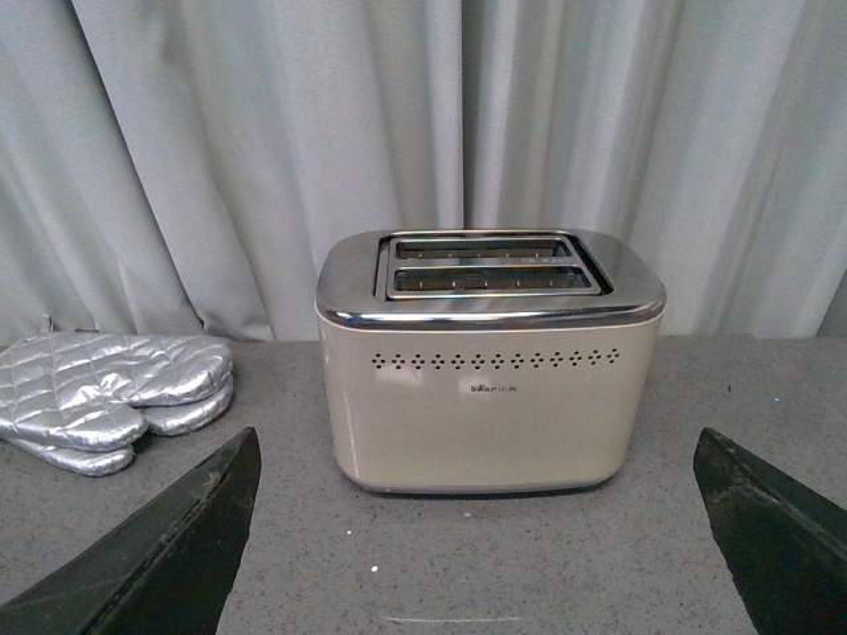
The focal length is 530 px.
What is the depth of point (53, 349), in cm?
55.5
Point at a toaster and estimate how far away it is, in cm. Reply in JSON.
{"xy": [490, 351], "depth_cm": 34.9}
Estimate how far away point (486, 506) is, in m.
0.43
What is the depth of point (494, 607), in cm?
35.7
